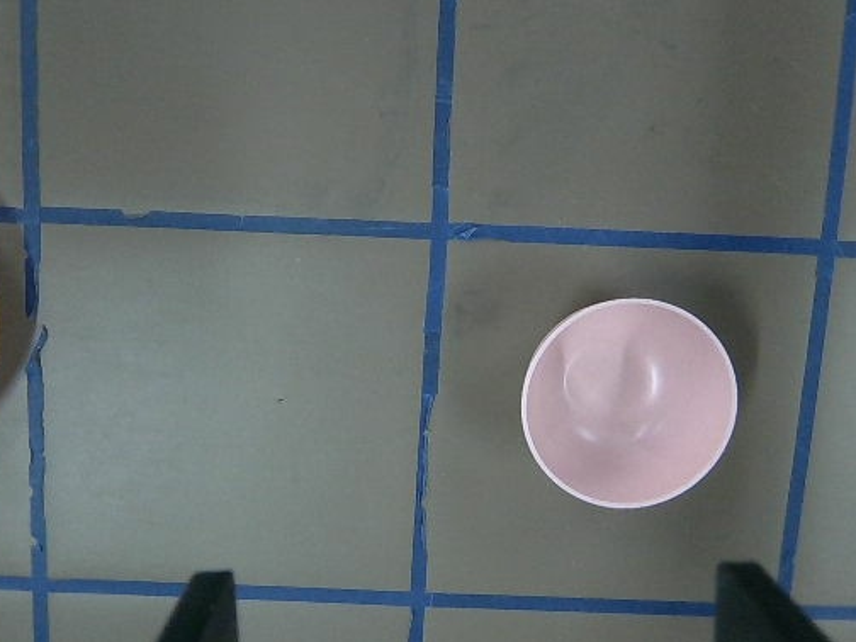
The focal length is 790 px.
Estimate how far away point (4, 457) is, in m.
0.497
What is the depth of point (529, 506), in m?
0.507
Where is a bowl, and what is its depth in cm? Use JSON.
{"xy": [630, 388], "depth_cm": 49.5}
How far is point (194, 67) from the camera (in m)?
0.462
